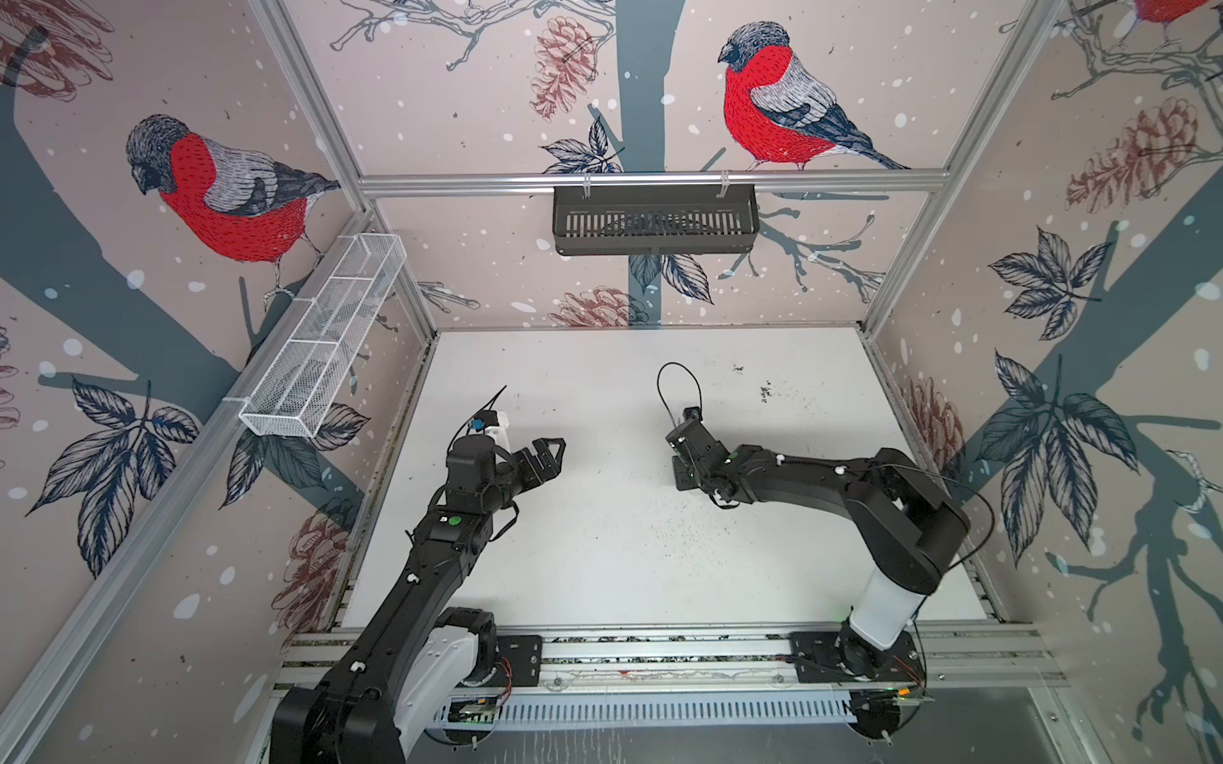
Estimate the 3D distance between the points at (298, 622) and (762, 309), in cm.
119.4
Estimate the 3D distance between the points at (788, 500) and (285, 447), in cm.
81.1
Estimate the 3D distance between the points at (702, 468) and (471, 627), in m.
0.40
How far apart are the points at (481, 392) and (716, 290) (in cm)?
65.5
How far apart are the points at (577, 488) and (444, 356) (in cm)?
54.3
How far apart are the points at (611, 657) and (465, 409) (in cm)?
61.8
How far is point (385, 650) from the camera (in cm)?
44.8
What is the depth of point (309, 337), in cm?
78.7
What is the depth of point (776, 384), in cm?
112.0
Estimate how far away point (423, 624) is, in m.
0.50
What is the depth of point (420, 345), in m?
1.30
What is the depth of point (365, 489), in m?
1.01
